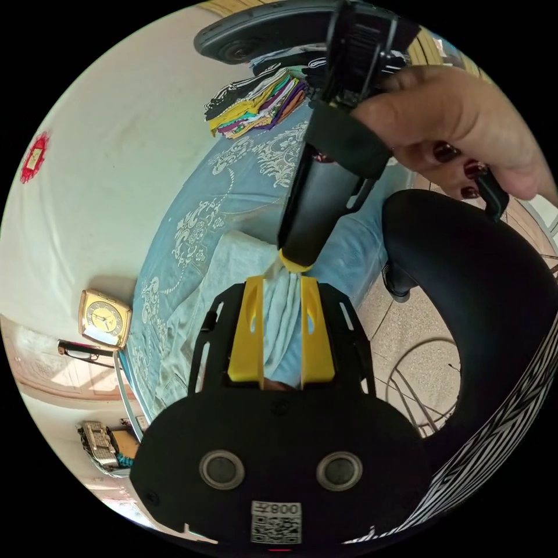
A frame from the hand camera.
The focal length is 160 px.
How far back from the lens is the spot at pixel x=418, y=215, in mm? ~188mm.
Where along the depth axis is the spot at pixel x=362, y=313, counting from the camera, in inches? ~30.8in.
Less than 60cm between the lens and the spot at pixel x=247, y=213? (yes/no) Yes.
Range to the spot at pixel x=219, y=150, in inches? ~28.8in.
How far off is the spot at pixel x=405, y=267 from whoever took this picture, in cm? ~26.2cm.
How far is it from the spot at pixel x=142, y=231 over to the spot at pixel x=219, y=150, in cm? ~69.1cm.
